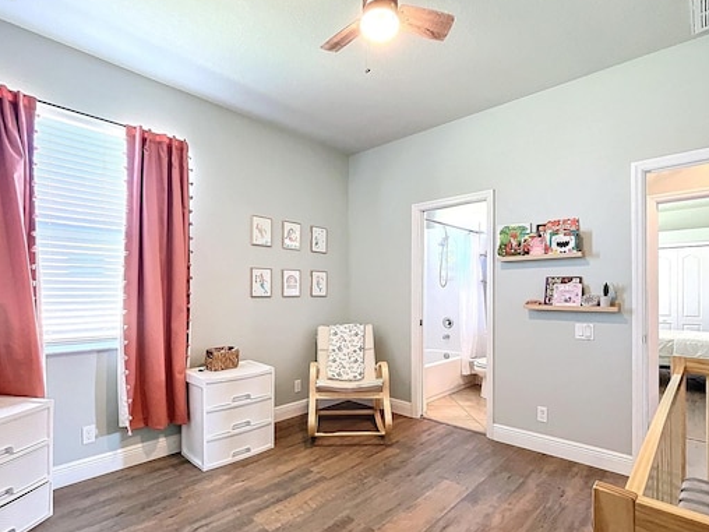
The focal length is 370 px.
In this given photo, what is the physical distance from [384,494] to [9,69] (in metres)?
3.32

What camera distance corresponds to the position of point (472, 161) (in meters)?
3.31

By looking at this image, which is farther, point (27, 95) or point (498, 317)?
point (498, 317)

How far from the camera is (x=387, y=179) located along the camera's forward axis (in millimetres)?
3940

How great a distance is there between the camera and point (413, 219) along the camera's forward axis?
369cm

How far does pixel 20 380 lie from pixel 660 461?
2.90m

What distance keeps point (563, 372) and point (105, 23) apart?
12.1ft

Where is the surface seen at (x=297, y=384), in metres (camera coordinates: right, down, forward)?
(-0.56, 1.20, 3.62)

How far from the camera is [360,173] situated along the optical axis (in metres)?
4.19

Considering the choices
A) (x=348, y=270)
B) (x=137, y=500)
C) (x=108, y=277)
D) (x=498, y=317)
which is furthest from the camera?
(x=348, y=270)

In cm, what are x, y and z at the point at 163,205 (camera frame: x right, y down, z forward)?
(-137, -42, 271)

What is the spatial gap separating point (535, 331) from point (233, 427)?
2.38 m

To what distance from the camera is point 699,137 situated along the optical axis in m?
2.30

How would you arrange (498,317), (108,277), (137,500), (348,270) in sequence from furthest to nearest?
(348,270)
(498,317)
(108,277)
(137,500)

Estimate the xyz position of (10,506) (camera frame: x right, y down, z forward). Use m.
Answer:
(-1.68, 1.18, 1.74)

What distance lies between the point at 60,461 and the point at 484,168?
12.2 ft

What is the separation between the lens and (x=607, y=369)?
8.25ft

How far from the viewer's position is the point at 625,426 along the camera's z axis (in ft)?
7.93

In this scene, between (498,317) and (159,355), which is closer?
(159,355)

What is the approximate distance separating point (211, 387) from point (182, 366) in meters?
0.31

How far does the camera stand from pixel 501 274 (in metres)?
3.06

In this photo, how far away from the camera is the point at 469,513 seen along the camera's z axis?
1983 millimetres
